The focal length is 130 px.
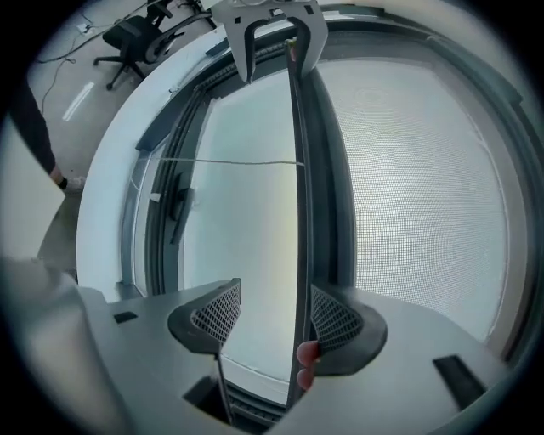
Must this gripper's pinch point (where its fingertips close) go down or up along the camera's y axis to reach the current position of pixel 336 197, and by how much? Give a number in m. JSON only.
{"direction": "up", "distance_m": 0.070}

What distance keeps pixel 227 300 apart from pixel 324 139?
0.508ft

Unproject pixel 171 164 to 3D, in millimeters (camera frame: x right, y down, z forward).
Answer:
(-257, -136, 254)

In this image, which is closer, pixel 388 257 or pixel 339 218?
pixel 339 218

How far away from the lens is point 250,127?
9.69 inches

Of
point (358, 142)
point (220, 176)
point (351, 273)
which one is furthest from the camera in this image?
point (220, 176)

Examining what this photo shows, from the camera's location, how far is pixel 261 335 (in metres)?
0.174

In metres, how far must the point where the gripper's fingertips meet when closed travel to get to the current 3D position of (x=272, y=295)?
0.096

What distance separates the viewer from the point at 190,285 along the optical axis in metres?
0.253

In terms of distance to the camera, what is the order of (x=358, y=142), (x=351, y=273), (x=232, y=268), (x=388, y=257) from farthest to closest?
(x=232, y=268) > (x=358, y=142) > (x=388, y=257) > (x=351, y=273)

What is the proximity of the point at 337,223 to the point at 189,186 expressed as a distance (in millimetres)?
339

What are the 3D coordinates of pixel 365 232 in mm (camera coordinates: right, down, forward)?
(116, 17, 143)

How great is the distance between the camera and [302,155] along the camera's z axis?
0.107 metres

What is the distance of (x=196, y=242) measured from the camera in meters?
0.258

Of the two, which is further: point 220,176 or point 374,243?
point 220,176

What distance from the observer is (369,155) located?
15.1cm

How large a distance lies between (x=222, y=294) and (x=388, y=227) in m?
0.193

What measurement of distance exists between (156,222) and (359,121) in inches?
17.62

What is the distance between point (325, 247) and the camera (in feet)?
0.309

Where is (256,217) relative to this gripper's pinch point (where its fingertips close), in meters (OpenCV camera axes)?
(-0.023, -0.056, 0.101)

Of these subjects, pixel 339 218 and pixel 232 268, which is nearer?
pixel 339 218

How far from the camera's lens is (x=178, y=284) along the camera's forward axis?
0.254 m

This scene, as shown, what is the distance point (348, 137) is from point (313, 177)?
0.141 meters

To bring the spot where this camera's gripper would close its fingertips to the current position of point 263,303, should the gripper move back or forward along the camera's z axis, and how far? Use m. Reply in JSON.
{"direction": "forward", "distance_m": 0.075}

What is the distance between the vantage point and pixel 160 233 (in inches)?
9.14

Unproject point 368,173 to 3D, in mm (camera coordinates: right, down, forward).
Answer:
(130, -63, 150)

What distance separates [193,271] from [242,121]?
371mm
